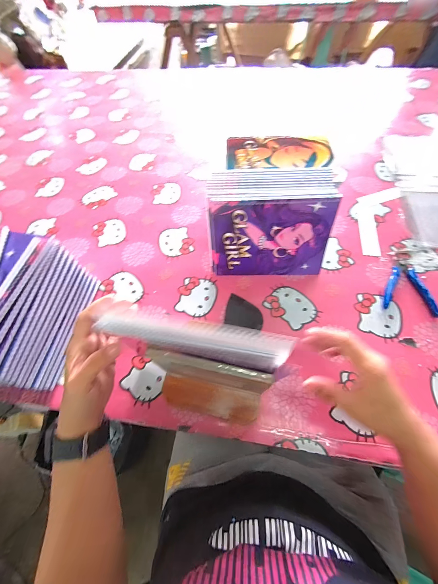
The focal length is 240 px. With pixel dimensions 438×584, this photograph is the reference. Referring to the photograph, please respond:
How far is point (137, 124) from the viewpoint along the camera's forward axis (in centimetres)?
75.1

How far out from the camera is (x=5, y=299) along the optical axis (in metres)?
0.287

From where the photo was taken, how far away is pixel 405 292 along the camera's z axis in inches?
16.50

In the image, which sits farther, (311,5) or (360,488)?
(311,5)

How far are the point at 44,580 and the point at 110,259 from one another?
438 mm

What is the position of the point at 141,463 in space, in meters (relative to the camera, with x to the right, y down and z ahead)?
(-0.344, 0.757, 1.054)

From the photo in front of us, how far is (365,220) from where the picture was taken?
508 mm

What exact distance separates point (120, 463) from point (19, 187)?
2.873 feet

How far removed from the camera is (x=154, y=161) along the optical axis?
65.6 centimetres

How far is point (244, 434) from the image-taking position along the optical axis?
1.103ft

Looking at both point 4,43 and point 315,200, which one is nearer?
point 315,200

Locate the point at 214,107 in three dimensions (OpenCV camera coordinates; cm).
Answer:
(-1.3, -65.4, 83.3)

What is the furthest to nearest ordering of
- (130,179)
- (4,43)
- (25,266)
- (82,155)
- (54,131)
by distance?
(4,43), (54,131), (82,155), (130,179), (25,266)

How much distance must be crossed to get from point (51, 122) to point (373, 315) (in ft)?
3.609

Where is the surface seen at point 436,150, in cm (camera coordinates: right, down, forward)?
(60.6, -39.5, 65.5)

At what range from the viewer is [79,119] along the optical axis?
0.793 meters

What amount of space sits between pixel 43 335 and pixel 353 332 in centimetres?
48.3

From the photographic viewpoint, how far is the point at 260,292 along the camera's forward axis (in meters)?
0.441

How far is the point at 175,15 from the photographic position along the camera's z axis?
58.74 inches

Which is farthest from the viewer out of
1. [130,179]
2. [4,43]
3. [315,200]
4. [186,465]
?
[4,43]

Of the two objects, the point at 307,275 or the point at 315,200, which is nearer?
the point at 315,200

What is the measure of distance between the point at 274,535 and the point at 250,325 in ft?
0.815

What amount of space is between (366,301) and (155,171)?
590mm
